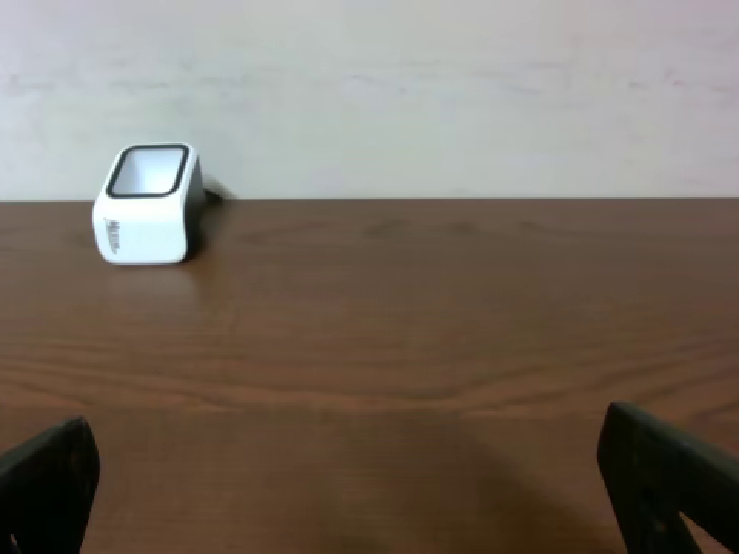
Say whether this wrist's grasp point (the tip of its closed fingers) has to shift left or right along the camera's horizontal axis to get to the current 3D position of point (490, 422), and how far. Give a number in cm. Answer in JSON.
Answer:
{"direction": "right", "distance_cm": 8.0}

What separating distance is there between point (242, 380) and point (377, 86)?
35.4 cm

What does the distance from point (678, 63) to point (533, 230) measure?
232 millimetres

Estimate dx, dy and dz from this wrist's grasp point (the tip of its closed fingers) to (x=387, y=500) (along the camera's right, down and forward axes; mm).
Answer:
(15, 83, 169)

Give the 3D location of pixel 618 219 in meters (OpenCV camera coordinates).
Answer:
(0.266, -0.062, 0.551)

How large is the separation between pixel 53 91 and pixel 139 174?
181mm

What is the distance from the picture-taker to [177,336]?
382mm

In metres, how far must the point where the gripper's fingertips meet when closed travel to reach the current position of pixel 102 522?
0.226

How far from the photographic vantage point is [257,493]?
0.266 metres

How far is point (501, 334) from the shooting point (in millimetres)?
381

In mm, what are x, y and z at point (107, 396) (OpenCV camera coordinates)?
(-178, 81, 327)

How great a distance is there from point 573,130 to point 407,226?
0.221 meters

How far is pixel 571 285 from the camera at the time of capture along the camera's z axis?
17.27 inches

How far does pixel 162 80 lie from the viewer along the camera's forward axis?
0.526m

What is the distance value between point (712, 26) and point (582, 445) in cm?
47.4

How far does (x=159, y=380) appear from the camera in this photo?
340mm

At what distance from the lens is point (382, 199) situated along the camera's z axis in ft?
1.979

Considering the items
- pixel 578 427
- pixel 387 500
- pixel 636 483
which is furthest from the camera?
pixel 578 427

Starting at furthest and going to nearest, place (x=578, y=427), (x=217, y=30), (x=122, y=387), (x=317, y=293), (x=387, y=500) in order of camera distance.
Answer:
(x=217, y=30), (x=317, y=293), (x=122, y=387), (x=578, y=427), (x=387, y=500)

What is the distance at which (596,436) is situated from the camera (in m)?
0.300

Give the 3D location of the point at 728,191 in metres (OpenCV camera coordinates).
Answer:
(0.420, -0.100, 0.608)

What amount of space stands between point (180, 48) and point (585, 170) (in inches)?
18.52

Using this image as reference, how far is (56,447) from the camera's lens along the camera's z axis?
3.14 inches

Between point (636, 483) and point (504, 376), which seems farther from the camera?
point (504, 376)

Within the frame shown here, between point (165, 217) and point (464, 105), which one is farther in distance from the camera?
point (464, 105)

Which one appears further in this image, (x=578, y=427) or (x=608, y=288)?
(x=608, y=288)

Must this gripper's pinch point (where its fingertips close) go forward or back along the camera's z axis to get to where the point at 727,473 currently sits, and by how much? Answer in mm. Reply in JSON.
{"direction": "back", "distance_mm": 26}
